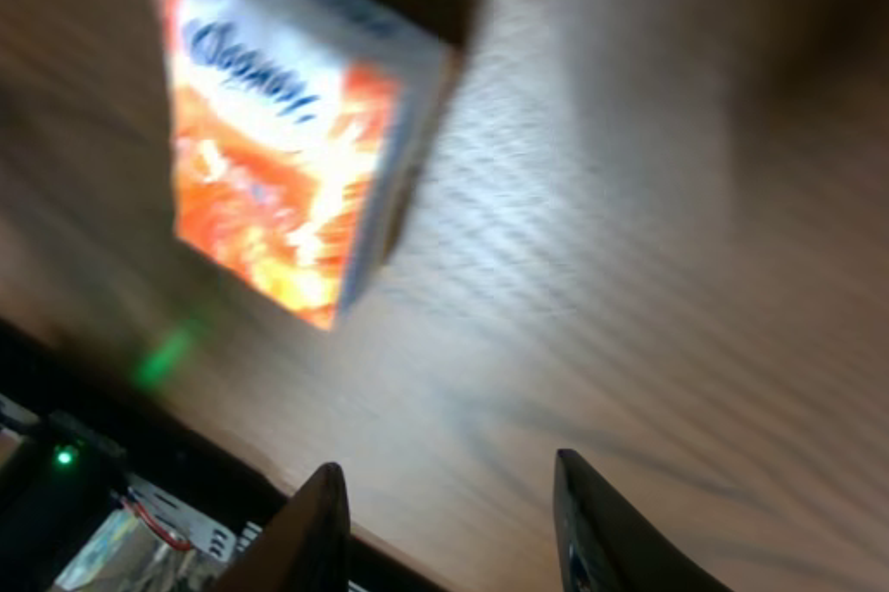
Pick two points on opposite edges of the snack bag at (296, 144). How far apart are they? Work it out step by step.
Actual size ≈ 5.0 cm
Edges: (172, 98), (394, 180)
Size in pixels = √((394 − 172)² + (180 − 98)²) = 237 px
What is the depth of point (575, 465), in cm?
8.5
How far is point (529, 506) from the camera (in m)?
0.23
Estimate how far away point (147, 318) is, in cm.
24.4
